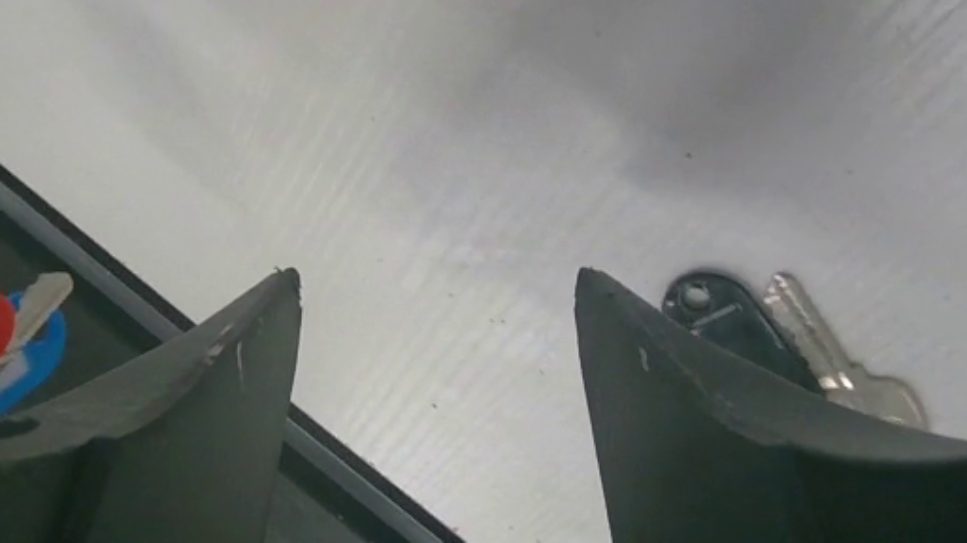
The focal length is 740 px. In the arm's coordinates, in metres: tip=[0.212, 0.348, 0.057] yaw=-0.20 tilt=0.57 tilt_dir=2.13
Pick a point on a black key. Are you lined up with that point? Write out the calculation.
Black key: pixel (715, 300)
Going straight down, the gripper lands at: (508, 197)
Offset right in the picture ≈ 0.052 m
Offset up in the picture ≈ -0.016 m
Picture right, in the arm's axes = (cos(yaw), sin(yaw)) = (cos(-0.20), sin(-0.20)) = (0.980, -0.199)
Picture up, in the arm's axes = (-sin(yaw), cos(yaw)) = (0.199, 0.980)
Move = offset right × picture right + offset up × picture up = 0.052 × (0.980, -0.199) + (-0.016) × (0.199, 0.980) = (0.048, -0.026) m
Goal = tip + move = (0.212, 0.348) + (0.048, -0.026) = (0.260, 0.322) m
Length of the move = √(0.048² + (-0.026)²) = 0.055 m
Lined up (within 0.02 m)? 0.055 ≥ 0.02, so no
